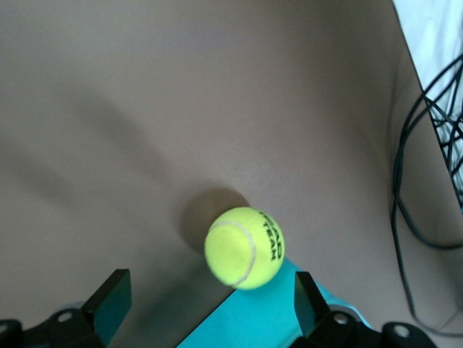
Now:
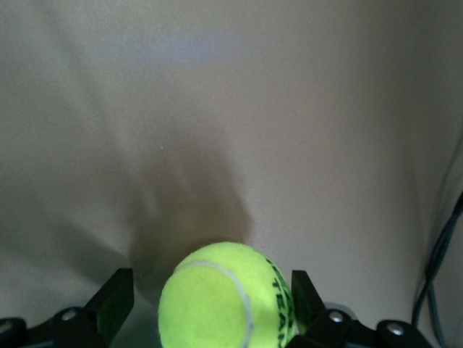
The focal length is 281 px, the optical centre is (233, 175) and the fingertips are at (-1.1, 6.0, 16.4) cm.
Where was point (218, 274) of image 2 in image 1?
[232, 226]
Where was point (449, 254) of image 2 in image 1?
[405, 165]
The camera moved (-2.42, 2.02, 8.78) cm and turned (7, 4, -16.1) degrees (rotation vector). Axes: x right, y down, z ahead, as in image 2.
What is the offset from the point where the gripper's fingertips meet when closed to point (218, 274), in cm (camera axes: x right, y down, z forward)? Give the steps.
In image 1: (232, 226)
Lens distortion: small
Without the rotation = (232, 226) rotated by (-7, -4, 16.1) degrees = (193, 257)
Shift in x = 193 - 218 = -25 px
Pixels from centre = 193 - 233 = -40 px
Depth = (focal length * move right - pixels from centre * move ahead) / shift = (281 * (-2.42) - (-40) * 8.78) / (-25) = (-680.02 - (-351.2)) / (-25) = -328.82 / (-25) = 13.2 cm
Right of the camera = (x - centre x) * depth / focal length = (218 - 233) * 13.2 / 281 = -0.7 cm
Down from the camera = (y - centre y) * depth / focal length = (274 - 175) * 13.2 / 281 = 4.7 cm
From the fingertips = (right, down, depth) - fingertips = (-0.7, 4.7, 13.2) - (-1.1, 6.0, 16.4) = (0.4, -1.3, -3.2) cm
Between the fingers? maybe
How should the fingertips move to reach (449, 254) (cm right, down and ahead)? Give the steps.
In image 1: (405, 165)
Lens distortion: small
Without the rotation = (405, 165) rotated by (-7, -4, 16.1) degrees = (373, 243)
Shift in x = 373 - 449 = -76 px
Pixels from centre = 373 - 233 = 140 px
Depth = (focal length * move right - pixels from centre * move ahead) / shift = (281 * (-2.42) - 140 * 8.78) / (-76) = (-680.02 - 1229.2) / (-76) = -1909.22 / (-76) = 25.1 cm
Right of the camera ≈ 19.6 cm
Down from the camera ≈ 7.1 cm
From the fingertips = (right, down, depth) - fingertips = (19.6, 7.1, 25.1) - (-1.1, 6.0, 16.4) = (20.7, 1.1, 8.7) cm
Between the fingers? no
